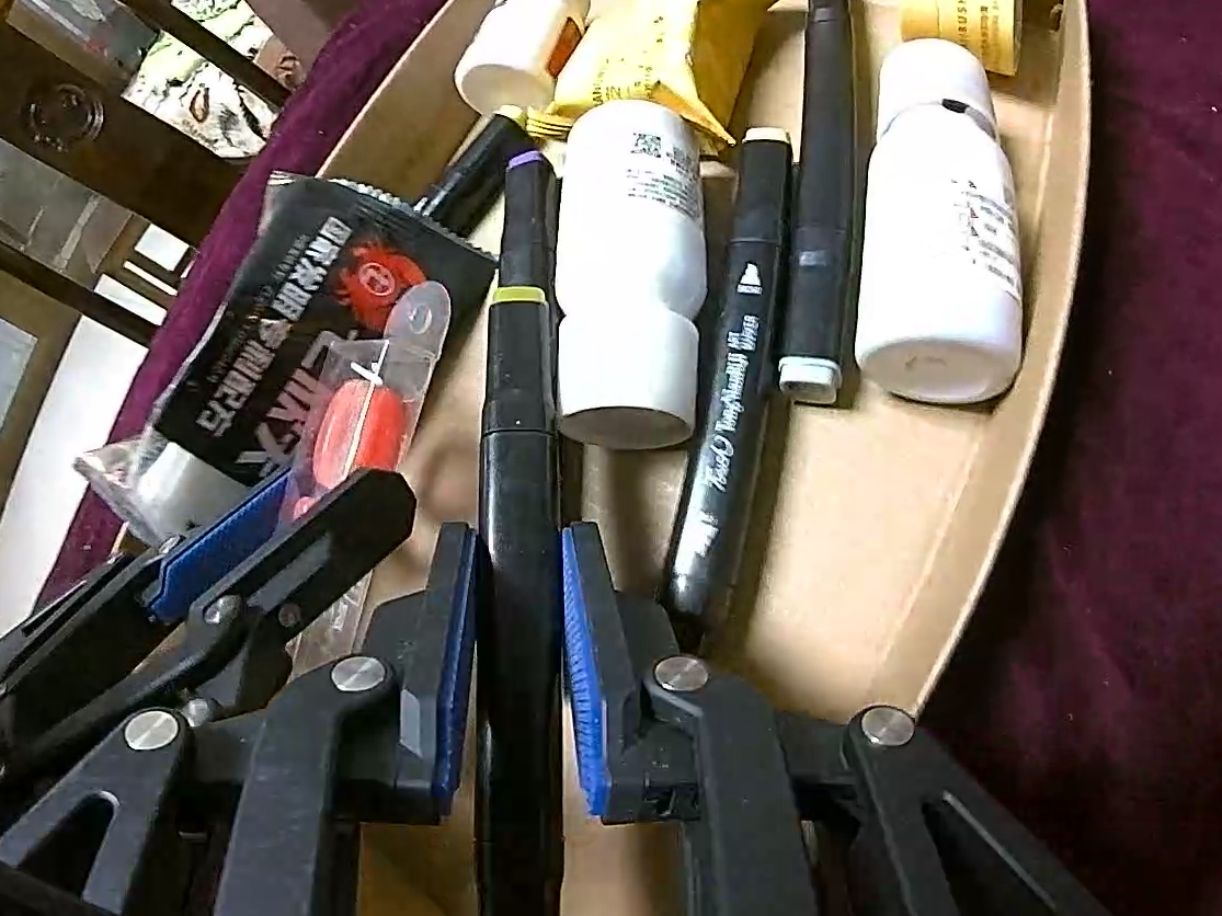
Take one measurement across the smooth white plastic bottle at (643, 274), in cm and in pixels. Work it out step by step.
Physical span ~ 3.2 cm
Edges: (556, 274), (705, 274)
Span in the image = 705 - 556 = 149 px
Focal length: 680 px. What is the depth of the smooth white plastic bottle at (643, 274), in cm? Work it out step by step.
Distance from the camera = focal length * physical span / span in the image = 680 * 3.2 / 149 = 14.6 cm
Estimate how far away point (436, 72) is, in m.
0.223
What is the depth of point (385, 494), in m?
0.139
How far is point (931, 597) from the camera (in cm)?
9.9
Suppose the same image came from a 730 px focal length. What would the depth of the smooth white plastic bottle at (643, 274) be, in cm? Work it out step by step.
Distance from the camera = focal length * physical span / span in the image = 730 * 3.2 / 149 = 15.7 cm
